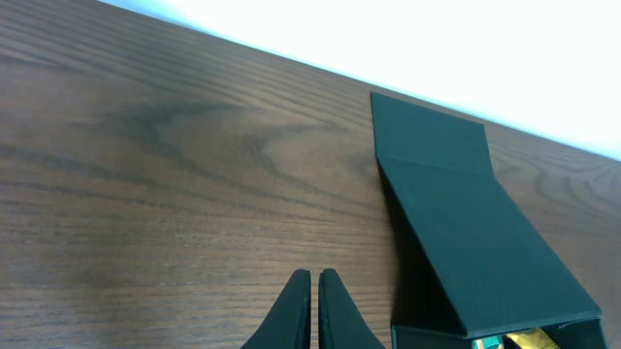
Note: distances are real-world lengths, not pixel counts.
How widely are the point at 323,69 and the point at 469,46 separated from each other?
6.13 inches

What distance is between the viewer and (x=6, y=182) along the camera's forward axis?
0.610 ft

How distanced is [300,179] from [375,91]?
15.1 cm

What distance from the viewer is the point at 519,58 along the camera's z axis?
35.7 centimetres

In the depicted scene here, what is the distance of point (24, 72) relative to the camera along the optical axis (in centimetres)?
20.6

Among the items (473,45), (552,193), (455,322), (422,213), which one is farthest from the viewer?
(552,193)

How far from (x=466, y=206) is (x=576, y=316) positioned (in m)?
0.135

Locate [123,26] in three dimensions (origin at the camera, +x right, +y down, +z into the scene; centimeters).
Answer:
(-14.9, -11.6, 24.4)

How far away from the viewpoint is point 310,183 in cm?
28.5

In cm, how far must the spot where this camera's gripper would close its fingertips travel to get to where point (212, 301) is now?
15.5

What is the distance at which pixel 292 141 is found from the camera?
289 millimetres

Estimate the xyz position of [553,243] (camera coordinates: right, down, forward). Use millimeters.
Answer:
(348, 100, 452)

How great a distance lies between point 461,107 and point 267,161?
30.6 cm

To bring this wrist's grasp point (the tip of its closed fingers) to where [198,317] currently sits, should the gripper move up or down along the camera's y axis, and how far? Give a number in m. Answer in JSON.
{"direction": "down", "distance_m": 0.064}

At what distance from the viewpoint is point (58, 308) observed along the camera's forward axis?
0.181 metres

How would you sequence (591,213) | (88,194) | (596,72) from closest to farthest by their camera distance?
(88,194), (596,72), (591,213)

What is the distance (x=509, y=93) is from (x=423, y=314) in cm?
32.1

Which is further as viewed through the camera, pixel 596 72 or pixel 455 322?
pixel 596 72

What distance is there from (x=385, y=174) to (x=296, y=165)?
0.310 feet

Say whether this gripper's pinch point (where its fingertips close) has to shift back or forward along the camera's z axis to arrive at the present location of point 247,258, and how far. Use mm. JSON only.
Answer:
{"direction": "forward", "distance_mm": 146}

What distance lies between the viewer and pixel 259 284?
0.788 ft

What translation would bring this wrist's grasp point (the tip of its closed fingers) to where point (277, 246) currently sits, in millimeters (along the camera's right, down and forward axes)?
(-28, 24, 159)

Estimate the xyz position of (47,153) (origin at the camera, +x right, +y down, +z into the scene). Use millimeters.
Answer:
(-170, -14, 199)

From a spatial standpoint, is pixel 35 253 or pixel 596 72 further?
pixel 596 72

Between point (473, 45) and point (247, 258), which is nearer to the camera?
point (247, 258)

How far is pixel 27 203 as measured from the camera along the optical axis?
0.616 feet

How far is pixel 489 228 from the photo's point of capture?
325mm
